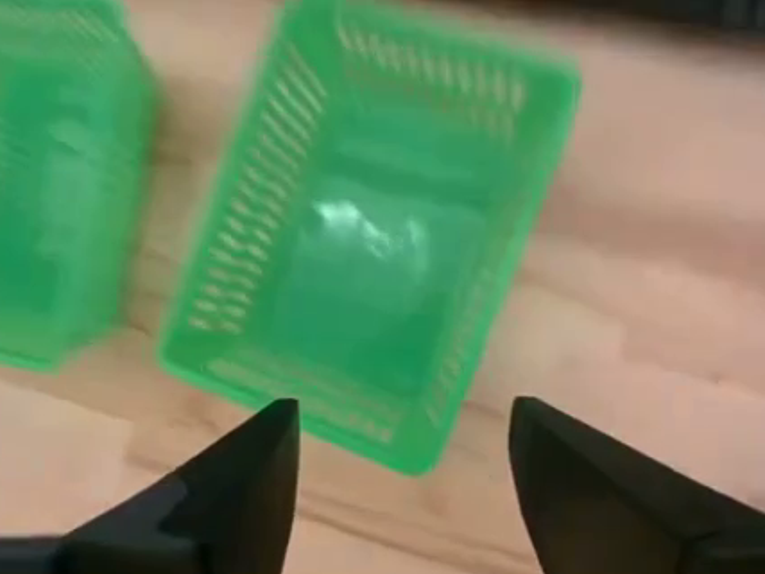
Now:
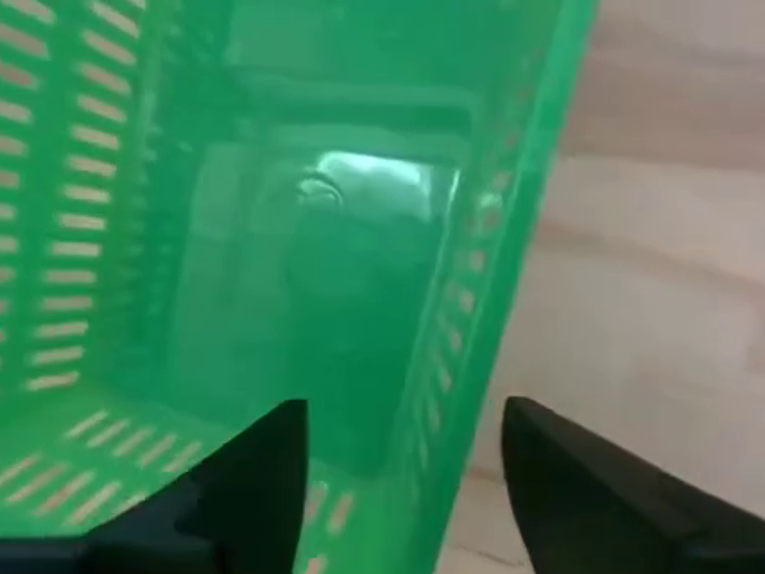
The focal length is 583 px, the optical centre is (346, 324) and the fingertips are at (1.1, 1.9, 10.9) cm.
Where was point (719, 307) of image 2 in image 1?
[605, 325]
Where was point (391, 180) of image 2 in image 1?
[432, 233]
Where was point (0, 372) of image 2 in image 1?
[216, 313]
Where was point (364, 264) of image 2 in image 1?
[411, 279]
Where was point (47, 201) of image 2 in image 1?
[254, 224]
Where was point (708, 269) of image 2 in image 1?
[600, 304]
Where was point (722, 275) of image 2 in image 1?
[608, 308]
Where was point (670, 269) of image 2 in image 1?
[579, 301]
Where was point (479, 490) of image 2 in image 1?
[467, 413]
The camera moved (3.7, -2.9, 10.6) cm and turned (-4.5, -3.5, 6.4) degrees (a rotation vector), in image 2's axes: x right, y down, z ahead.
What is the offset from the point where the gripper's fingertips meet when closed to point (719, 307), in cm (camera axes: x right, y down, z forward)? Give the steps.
Match in image 1: (605, 325)
Lens distortion: small
With the camera's turn undone = (605, 325) rotated by (4.5, 3.5, -6.4) degrees = (646, 247)
Shift in x = 646 - 719 = -73 px
Pixels from centre = 646 - 346 = 300 px
Depth = (focal length × move right - pixels from centre × move ahead) / shift = (583 × 3.7 - 300 × 10.6) / (-73) = (2157.1 - 3180) / (-73) = -1022.9 / (-73) = 14.0 cm
Right of the camera = (x - centre x) × depth / focal length = (719 - 346) × 14.0 / 583 = 9.0 cm
Down from the camera = (y - centre y) × depth / focal length = (307 - 324) × 14.0 / 583 = -0.4 cm
From the fingertips = (right, down, depth) - fingertips = (9.0, -0.4, 14.0) - (1.1, 1.9, 10.9) = (7.9, -2.3, 3.1) cm
Would the fingertips close on that exact spot? no
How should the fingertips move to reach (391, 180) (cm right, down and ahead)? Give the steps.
Match in image 1: (432, 233)
Lens distortion: small
With the camera's turn undone = (432, 233) rotated by (4.5, 3.5, -6.4) degrees = (457, 173)
Shift in x = 457 - 391 = 66 px
Pixels from centre = 457 - 346 = 111 px
Depth = (focal length × move right - pixels from centre × move ahead) / shift = (583 × 3.7 - 111 × 10.6) / 66 = (2157.1 - 1176.6) / 66 = 980.5 / 66 = 14.9 cm
Right of the camera = (x - centre x) × depth / focal length = (391 - 346) × 14.9 / 583 = 1.2 cm
Down from the camera = (y - centre y) × depth / focal length = (180 - 324) × 14.9 / 583 = -3.7 cm
From the fingertips = (right, down, depth) - fingertips = (1.2, -3.7, 14.9) - (1.1, 1.9, 10.9) = (0.1, -5.6, 4.0) cm
Would the fingertips close on that exact spot? no
